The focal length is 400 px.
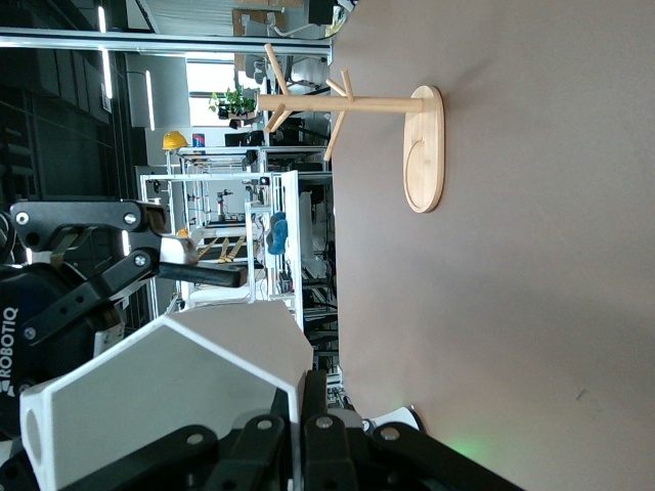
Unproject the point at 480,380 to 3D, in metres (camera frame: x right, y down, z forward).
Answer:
(0.226, 0.200, 0.592)

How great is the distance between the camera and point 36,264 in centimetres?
21.7

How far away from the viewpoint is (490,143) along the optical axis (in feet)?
1.745

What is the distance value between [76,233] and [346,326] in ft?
3.952

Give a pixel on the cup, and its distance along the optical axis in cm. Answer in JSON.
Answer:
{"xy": [164, 394], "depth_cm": 15.8}

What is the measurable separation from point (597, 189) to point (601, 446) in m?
0.254

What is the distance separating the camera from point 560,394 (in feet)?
1.439

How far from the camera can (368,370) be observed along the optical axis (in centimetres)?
115.8

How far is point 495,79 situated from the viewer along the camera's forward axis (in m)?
0.511

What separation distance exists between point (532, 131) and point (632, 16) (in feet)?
0.452

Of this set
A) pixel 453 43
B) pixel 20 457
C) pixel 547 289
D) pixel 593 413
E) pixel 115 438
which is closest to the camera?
pixel 115 438

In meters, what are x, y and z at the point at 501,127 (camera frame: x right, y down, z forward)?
(0.221, -0.154, 0.506)

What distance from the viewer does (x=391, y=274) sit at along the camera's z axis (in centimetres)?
92.7

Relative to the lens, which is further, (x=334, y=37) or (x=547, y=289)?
(x=334, y=37)

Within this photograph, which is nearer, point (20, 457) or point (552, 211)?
point (20, 457)

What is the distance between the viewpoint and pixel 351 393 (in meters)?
1.366

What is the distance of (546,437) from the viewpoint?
464 mm

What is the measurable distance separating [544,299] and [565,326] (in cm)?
3.8
